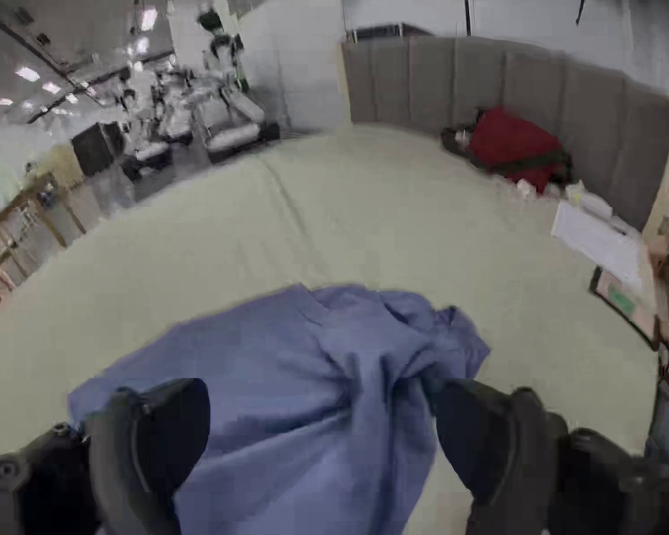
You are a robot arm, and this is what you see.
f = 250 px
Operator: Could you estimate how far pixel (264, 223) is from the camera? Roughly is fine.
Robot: About 16 inches from the camera.
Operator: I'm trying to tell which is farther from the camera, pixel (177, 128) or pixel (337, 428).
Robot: Pixel (177, 128) is farther.
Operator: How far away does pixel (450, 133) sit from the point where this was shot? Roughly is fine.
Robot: Estimated at 23 inches.
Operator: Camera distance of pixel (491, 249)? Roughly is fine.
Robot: 12 inches from the camera.
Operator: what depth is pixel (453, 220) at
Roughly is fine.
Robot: Looks like 15 inches.
